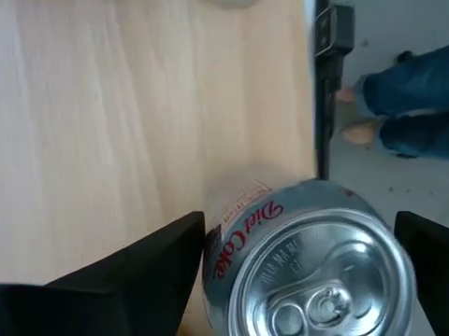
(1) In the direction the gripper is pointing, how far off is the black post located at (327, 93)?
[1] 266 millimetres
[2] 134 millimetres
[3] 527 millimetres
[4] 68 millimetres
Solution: [1]
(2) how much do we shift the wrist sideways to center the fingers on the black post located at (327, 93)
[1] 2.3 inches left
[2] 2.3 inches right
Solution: [2]
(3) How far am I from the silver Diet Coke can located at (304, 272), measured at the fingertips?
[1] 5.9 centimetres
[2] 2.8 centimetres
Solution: [2]
